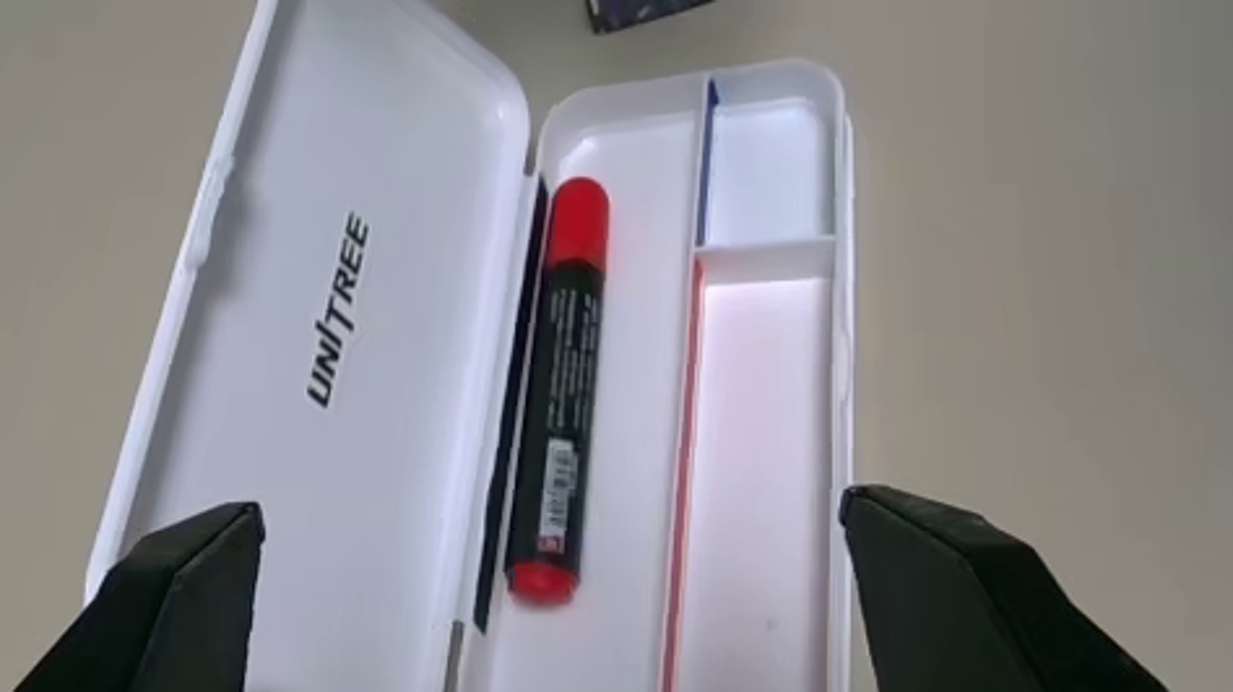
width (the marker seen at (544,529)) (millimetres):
17
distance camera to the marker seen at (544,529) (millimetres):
249
